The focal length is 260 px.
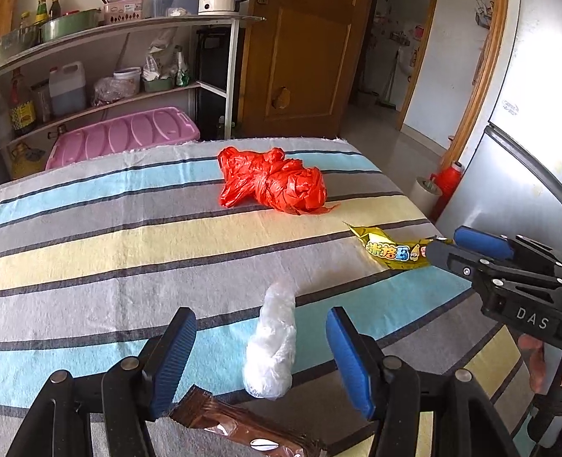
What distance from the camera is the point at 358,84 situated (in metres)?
2.638

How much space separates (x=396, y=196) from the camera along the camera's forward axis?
304mm

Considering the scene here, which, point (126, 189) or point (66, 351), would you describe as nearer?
point (66, 351)

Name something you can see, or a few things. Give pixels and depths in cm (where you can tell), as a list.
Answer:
- grey fridge [527, 117]
- white crumpled plastic wad [272, 341]: 12.8 cm
- crumpled red plastic bag [274, 181]: 21.2 cm
- metal shelf rack [96, 74]: 76.6 cm
- pink lid [122, 136]: 70.5 cm
- striped tablecloth [76, 252]: 16.6 cm

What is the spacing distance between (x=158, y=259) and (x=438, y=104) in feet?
8.472

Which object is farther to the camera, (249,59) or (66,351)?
(249,59)

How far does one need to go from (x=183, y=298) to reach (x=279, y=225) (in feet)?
0.345

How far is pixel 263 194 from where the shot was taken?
220 mm

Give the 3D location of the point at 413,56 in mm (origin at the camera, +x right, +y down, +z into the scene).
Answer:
(1809, -2316, 2563)

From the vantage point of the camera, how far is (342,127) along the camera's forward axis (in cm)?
192.7

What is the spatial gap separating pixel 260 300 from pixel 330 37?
55.83 inches

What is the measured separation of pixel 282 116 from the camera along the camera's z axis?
4.118 feet

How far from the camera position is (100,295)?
0.481 feet

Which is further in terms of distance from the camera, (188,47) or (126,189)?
(188,47)

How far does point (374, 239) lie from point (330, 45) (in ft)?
4.428

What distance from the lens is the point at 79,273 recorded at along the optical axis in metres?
0.154

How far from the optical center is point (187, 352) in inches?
3.60

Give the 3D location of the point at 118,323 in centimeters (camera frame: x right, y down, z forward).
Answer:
(-10.5, 6.1, 13.6)
